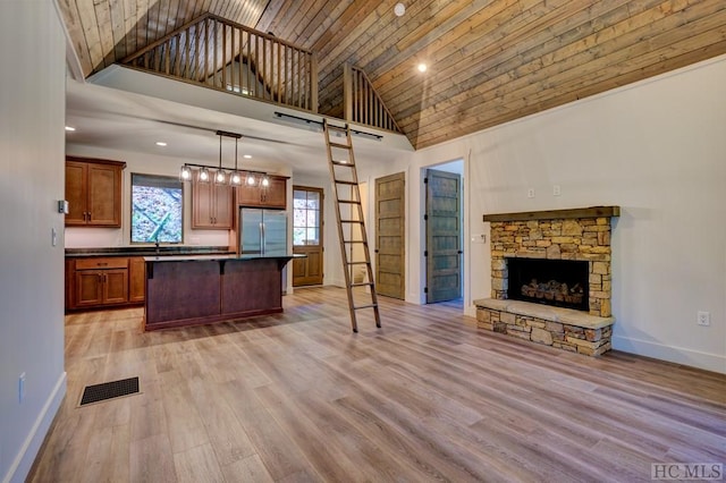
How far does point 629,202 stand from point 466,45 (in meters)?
2.48

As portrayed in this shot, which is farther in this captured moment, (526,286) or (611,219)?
(526,286)

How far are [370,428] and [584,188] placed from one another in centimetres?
346

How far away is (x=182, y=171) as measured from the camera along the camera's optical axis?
4480 millimetres

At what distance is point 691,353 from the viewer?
10.2ft

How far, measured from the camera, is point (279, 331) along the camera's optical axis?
14.0 ft

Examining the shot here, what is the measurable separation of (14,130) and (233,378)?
2.15 meters

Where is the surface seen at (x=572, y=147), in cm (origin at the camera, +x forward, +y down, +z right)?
(393, -108, 242)

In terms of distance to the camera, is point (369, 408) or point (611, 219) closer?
point (369, 408)

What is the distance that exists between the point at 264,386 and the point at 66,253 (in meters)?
4.63

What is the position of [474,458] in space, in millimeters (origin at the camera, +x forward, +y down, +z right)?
(1822, 1165, 599)

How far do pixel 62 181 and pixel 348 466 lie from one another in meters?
2.82

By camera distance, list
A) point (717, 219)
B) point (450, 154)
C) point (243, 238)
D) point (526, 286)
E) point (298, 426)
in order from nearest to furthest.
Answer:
point (298, 426) < point (717, 219) < point (526, 286) < point (450, 154) < point (243, 238)

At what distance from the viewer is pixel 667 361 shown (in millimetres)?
3223

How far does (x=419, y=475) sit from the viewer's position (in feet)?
5.55

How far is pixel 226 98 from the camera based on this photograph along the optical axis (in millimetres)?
4121

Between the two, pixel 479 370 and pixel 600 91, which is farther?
pixel 600 91

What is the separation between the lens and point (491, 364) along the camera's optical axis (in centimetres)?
315

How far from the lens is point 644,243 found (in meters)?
3.38

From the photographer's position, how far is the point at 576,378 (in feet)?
9.34

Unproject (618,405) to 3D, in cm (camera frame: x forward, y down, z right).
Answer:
(239, 115, 180)

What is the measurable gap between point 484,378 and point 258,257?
3.38 meters

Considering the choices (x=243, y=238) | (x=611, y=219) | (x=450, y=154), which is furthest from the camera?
(x=243, y=238)
